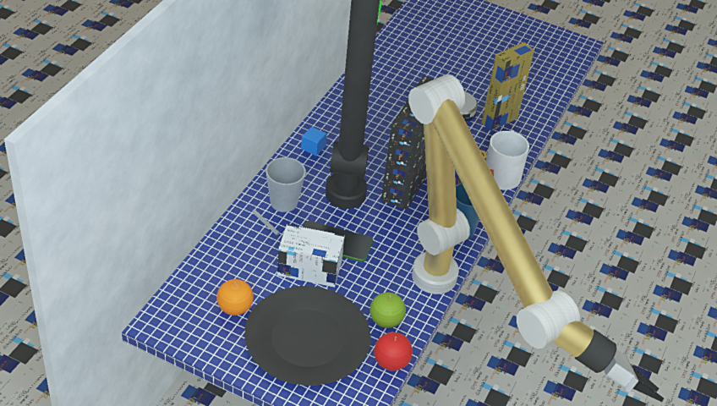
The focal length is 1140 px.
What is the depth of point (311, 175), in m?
2.464
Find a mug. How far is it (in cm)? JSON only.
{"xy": [507, 158], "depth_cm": 242.0}
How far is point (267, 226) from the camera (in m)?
2.340
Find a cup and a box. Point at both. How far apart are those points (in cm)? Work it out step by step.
Cup: at (285, 183), depth ~ 240.0 cm
Box: at (507, 85), depth ~ 254.2 cm
Offset across the image ~ 53.4 cm
Depth offset = 254.2 - 240.0 = 14.2 cm
Distance = sqrt(offset across the image**2 + depth offset**2) = sqrt(53.4**2 + 14.2**2) = 55.3 cm
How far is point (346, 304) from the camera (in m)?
2.199
